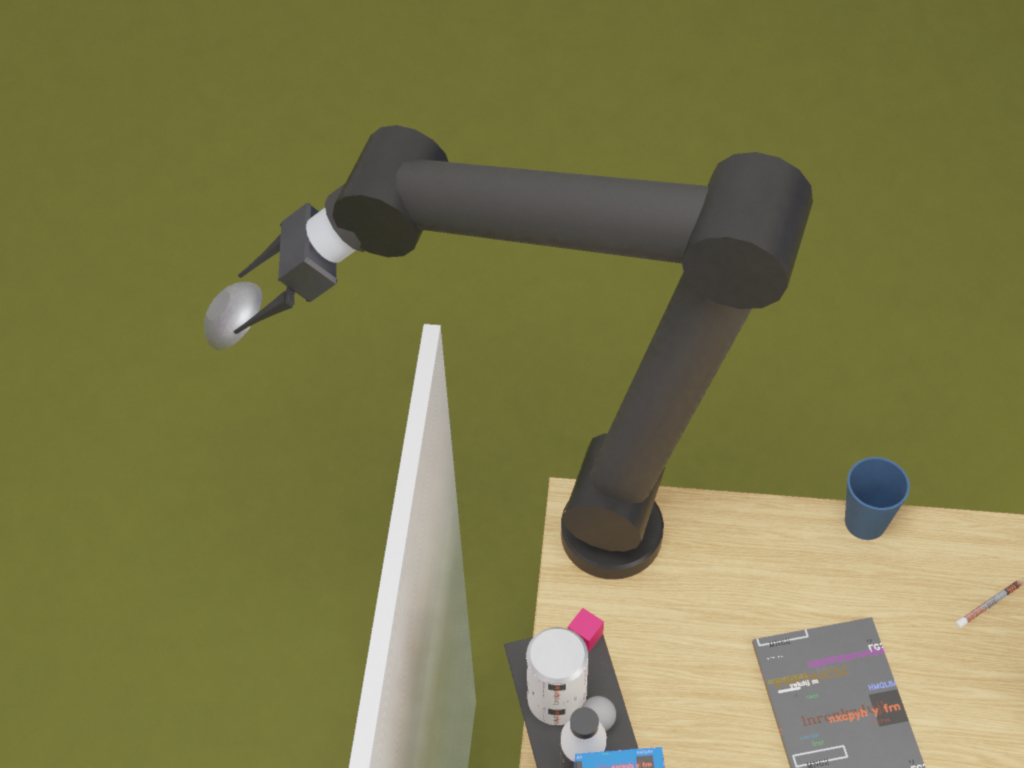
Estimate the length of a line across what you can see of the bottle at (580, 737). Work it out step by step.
True size ≈ 4.6 cm
Opposite edges: (561, 737), (605, 737)
Size in pixels = 605 - 561 = 44 px
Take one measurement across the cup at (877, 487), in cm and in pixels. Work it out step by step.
True size ≈ 10.6 cm
Opposite edges: (874, 538), (880, 458)
Size in pixels = √((880 - 874)² + (538 - 458)²) = 80 px
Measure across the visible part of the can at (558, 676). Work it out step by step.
True size ≈ 6.3 cm
Opposite edges: (527, 676), (586, 676)
Size in pixels = 586 - 527 = 59 px
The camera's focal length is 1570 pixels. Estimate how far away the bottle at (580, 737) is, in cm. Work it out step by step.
Distance from the camera = focal length × true size / size in pixels = 1570 × 4.6 / 44 = 164.1 cm
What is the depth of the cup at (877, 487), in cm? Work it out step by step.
Distance from the camera = focal length × true size / size in pixels = 1570 × 10.6 / 80 = 208.0 cm
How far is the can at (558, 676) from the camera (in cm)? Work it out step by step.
Distance from the camera = focal length × true size / size in pixels = 1570 × 6.3 / 59 = 167.6 cm
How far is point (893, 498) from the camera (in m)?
2.056
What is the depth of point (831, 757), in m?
1.898
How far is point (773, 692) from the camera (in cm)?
194.7
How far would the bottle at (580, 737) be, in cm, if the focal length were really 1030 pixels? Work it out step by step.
Distance from the camera = focal length × true size / size in pixels = 1030 × 4.6 / 44 = 107.7 cm
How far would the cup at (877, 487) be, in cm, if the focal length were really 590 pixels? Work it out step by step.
Distance from the camera = focal length × true size / size in pixels = 590 × 10.6 / 80 = 78.2 cm
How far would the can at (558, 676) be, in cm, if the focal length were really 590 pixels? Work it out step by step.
Distance from the camera = focal length × true size / size in pixels = 590 × 6.3 / 59 = 63.0 cm
